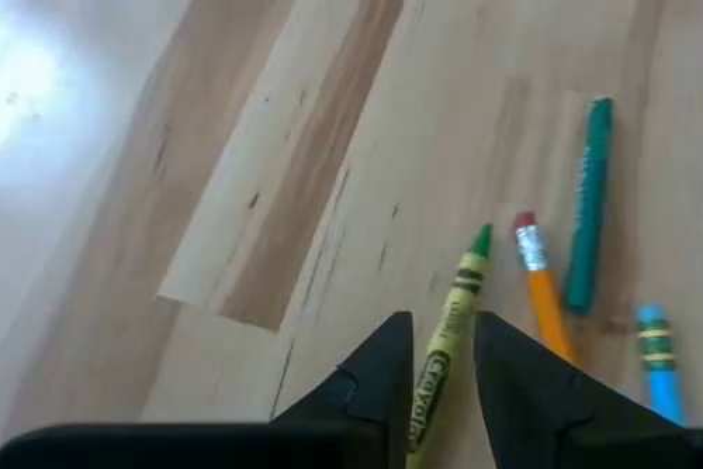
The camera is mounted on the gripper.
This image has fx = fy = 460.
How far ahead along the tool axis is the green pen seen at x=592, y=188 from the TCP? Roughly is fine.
5 centimeters.

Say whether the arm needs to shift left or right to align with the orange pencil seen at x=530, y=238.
Right, I think.

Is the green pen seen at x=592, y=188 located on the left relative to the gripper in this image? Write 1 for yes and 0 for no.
0

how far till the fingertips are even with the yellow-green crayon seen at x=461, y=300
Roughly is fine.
That'd be 3 centimeters.

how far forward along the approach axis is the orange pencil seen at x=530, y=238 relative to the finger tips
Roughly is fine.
Close to 4 centimeters.

